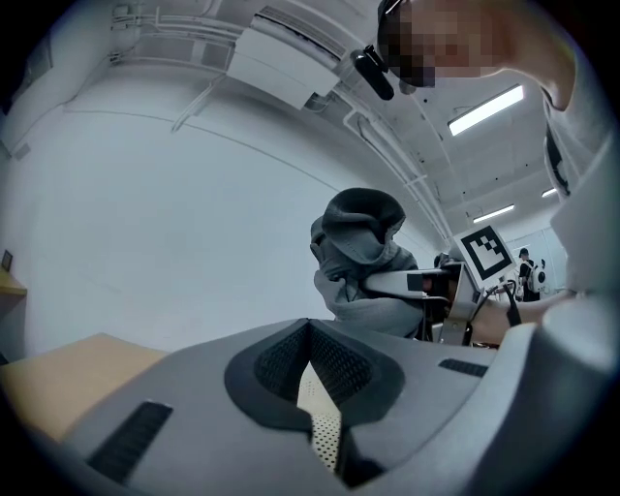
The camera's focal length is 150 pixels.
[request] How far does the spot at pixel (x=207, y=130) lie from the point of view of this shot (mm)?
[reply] About 824 millimetres.
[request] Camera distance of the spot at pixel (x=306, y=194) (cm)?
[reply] Estimated at 121.0 centimetres.
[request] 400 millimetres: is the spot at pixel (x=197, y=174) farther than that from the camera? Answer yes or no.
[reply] yes
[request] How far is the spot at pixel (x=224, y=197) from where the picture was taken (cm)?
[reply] Maybe 81.9 centimetres.
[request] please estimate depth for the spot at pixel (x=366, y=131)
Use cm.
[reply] I'd say 135.9 centimetres.
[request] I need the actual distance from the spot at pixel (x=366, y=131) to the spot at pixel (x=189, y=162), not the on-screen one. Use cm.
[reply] I'd say 176.1 centimetres.
